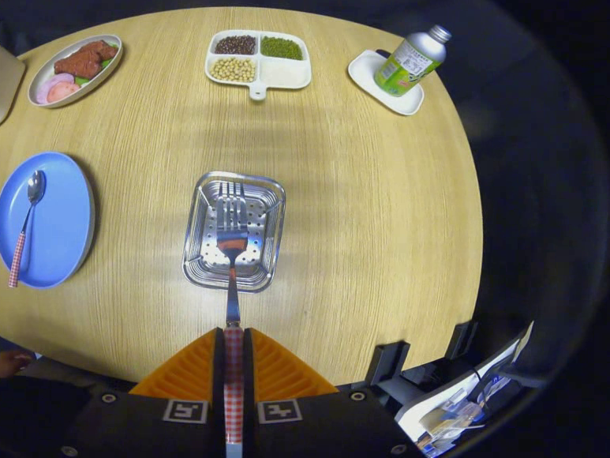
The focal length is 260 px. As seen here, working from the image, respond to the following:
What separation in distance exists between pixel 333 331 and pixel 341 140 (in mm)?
285

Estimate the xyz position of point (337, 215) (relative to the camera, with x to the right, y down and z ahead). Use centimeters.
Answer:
(4.1, -1.8, 32.1)

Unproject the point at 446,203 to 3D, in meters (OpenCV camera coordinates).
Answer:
(0.234, -0.045, 0.374)

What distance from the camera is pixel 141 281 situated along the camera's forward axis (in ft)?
0.84

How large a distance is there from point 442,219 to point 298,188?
23.7 centimetres

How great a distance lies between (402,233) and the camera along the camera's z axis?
0.34 m

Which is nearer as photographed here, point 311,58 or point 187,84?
point 187,84

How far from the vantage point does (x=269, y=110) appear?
315 millimetres

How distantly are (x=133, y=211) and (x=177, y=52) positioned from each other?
1.039 feet

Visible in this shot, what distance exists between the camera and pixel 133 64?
270mm

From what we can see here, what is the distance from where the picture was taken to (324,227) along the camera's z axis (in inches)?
12.44

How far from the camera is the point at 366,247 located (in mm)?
328

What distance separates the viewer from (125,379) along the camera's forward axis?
0.23 meters

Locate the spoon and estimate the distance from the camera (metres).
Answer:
(26,227), 0.202 metres

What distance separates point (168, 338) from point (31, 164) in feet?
1.13

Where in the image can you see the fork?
[231, 249]

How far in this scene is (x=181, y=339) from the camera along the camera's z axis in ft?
0.87

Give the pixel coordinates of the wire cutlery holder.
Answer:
(198, 218)

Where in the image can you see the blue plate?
[62, 227]

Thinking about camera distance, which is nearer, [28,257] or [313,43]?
[28,257]
